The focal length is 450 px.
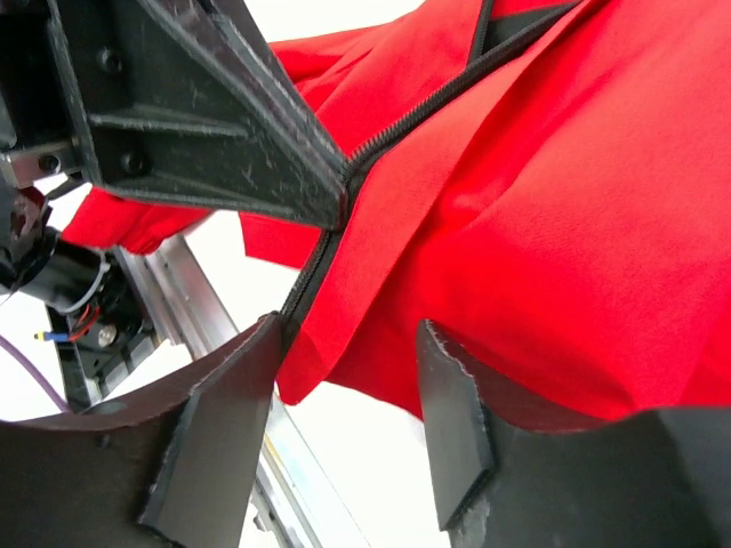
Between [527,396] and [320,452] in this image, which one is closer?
[527,396]

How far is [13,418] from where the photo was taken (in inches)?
15.68

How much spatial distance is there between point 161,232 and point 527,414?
0.387m

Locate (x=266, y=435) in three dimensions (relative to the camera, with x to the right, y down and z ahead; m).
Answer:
(-0.063, 0.098, 0.282)

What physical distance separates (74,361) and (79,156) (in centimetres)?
32.5

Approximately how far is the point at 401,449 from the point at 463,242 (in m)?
0.149

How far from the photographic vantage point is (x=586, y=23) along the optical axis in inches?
6.03

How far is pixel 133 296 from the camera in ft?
1.282

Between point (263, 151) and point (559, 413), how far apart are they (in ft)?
0.333

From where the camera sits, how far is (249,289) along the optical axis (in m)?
0.343

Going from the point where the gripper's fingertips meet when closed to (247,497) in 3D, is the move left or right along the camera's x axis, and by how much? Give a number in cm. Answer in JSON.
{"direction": "left", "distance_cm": 2.3}

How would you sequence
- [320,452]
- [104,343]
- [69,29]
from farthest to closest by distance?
[104,343] > [320,452] > [69,29]

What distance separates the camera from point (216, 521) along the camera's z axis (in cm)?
8.8

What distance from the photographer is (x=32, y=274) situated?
0.357 meters

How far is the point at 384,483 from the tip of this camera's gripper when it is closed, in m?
0.128

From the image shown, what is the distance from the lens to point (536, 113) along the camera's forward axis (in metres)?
0.146

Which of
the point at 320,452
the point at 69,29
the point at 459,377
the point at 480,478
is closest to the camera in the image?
the point at 480,478

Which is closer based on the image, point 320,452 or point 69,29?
point 69,29

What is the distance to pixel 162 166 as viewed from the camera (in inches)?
5.82

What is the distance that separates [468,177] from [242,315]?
238 mm

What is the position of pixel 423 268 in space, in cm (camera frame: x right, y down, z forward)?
(1.8, -0.4, 14.1)

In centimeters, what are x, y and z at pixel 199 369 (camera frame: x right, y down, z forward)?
(-3.6, 1.9, 9.8)

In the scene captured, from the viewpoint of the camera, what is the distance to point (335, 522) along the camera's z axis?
0.241m

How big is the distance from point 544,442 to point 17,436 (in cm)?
5.1

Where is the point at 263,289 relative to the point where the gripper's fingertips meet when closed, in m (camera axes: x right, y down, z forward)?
(-0.071, -0.010, 0.187)

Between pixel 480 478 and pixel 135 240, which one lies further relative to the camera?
pixel 135 240

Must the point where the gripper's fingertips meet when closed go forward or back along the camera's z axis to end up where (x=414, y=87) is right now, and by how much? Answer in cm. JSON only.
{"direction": "forward", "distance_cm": 10.6}
